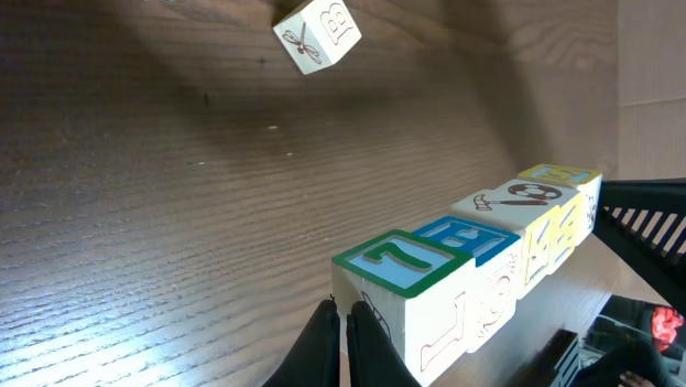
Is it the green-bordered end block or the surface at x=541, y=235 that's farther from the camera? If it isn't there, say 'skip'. The surface at x=541, y=235
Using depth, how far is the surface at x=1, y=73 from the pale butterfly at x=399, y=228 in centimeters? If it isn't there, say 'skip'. skip
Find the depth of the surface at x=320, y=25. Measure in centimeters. 17.8 centimetres
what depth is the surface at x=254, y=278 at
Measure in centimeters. 19.5 centimetres
